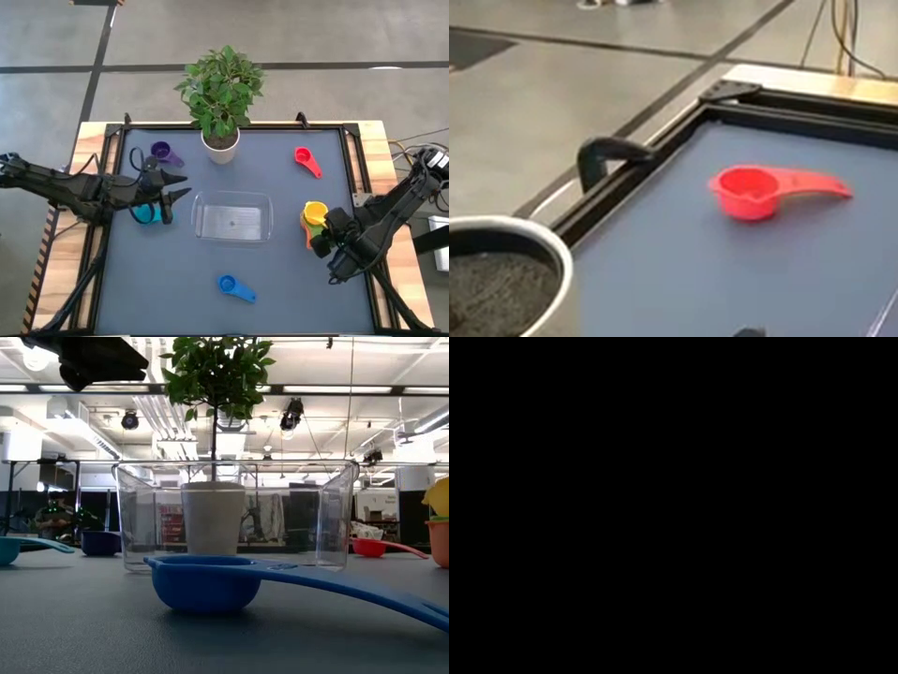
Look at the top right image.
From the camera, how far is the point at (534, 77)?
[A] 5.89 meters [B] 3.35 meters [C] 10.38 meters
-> B
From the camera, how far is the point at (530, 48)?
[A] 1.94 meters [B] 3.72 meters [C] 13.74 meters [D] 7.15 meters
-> B
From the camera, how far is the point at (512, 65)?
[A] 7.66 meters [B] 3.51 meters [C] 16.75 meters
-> B
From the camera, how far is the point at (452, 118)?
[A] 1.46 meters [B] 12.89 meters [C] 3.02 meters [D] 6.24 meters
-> C
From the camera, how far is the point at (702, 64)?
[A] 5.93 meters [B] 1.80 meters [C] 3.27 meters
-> C
